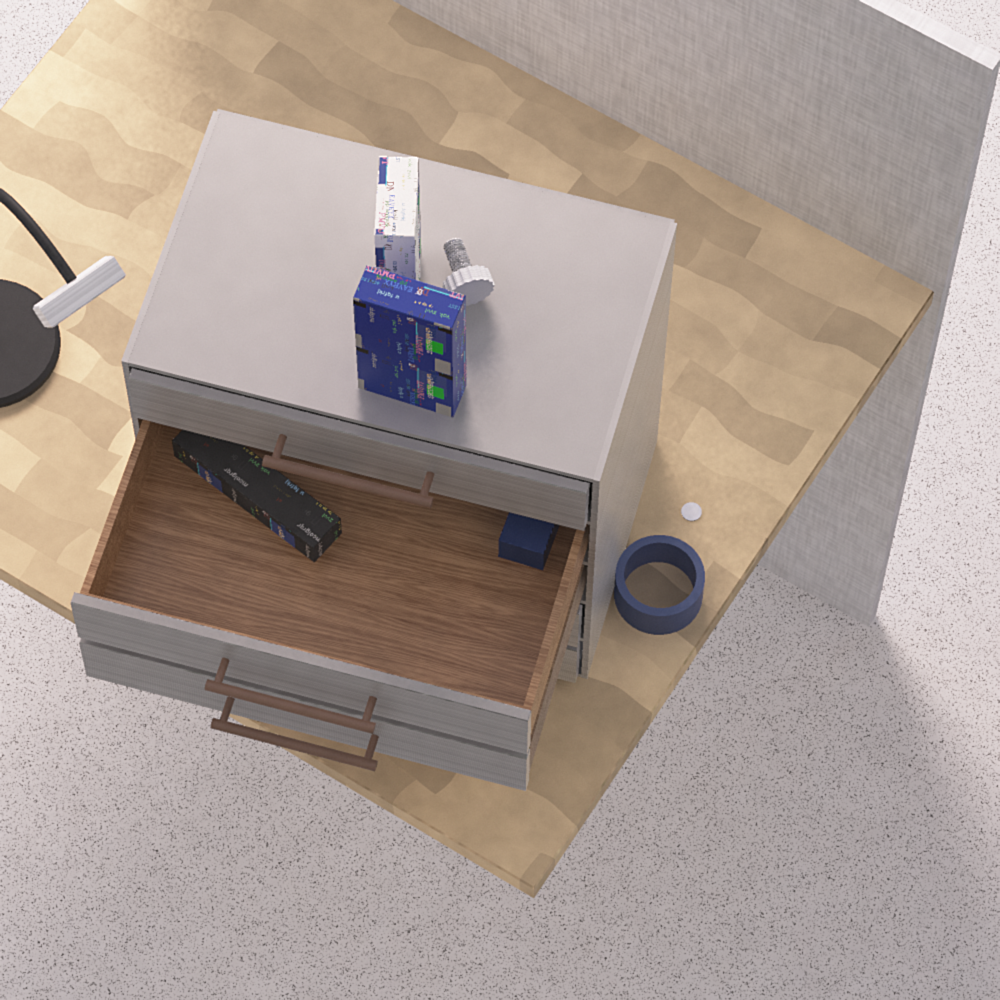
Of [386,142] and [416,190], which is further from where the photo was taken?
[386,142]

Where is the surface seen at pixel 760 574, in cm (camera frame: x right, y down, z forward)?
(34.4, 9.8, 499.5)

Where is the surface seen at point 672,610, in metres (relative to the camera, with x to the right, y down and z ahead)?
(0.180, 0.115, 3.949)

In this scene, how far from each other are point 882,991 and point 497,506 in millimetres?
1351

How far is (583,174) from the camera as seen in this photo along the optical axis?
4.240m

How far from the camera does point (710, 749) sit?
4.883 meters

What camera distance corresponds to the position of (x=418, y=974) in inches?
186.84

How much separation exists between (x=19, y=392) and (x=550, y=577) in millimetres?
716

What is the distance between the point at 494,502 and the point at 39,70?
97.9cm

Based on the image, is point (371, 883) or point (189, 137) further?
point (371, 883)

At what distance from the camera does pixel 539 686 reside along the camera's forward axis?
141.65 inches

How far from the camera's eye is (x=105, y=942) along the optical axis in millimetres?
4762

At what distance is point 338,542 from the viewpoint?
3.722 meters

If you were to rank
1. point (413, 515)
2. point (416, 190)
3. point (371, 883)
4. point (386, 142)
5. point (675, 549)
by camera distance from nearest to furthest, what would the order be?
1. point (416, 190)
2. point (413, 515)
3. point (675, 549)
4. point (386, 142)
5. point (371, 883)

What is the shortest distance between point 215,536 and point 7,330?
1.729 ft

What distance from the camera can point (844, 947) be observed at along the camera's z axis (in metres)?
4.764

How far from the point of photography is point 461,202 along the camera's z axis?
12.097ft
